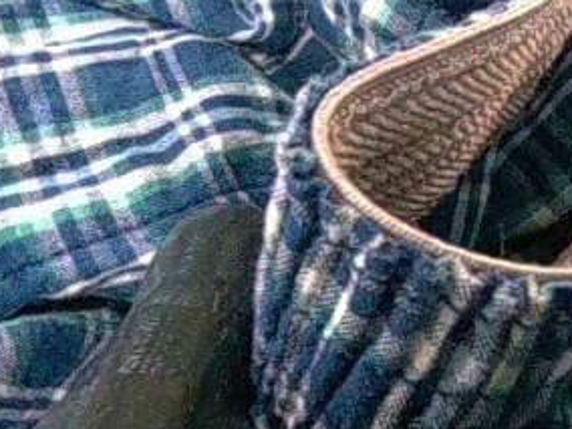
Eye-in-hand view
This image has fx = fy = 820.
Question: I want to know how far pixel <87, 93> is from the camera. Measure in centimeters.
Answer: 11.0 centimeters.

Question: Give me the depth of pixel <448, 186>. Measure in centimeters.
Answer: 8.8 centimeters.

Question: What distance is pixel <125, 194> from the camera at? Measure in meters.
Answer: 0.101 meters.

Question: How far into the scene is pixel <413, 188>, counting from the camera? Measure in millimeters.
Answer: 81 millimeters.

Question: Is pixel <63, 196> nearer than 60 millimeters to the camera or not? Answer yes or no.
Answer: No.

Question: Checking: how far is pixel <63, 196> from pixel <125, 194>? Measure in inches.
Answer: 0.3 inches.

